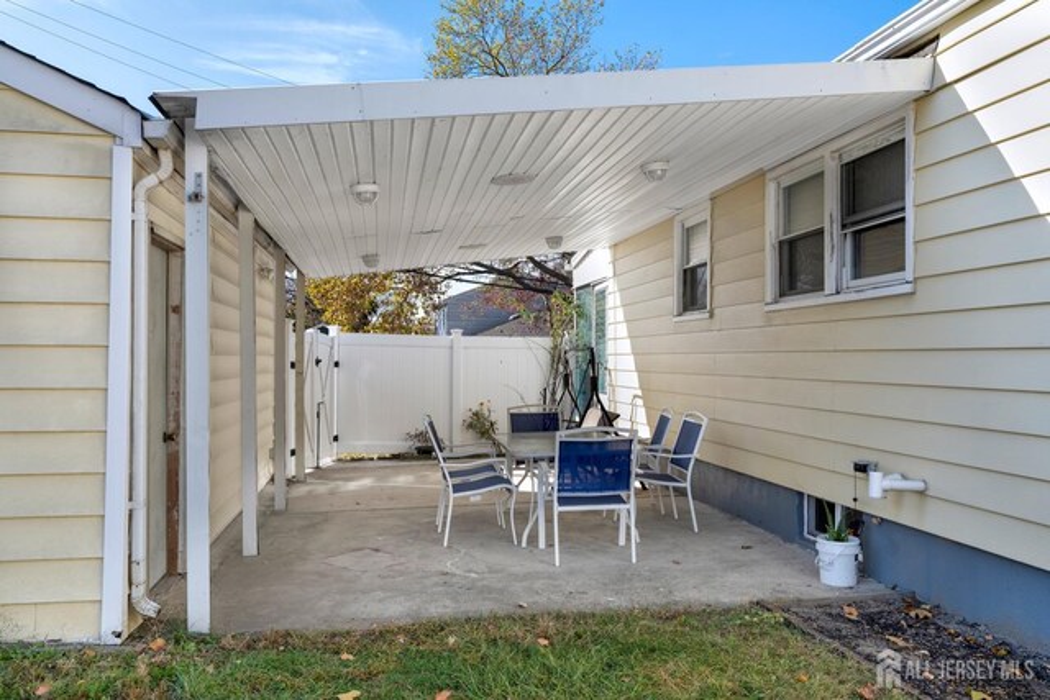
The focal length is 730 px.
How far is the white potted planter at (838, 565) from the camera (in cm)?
405.1
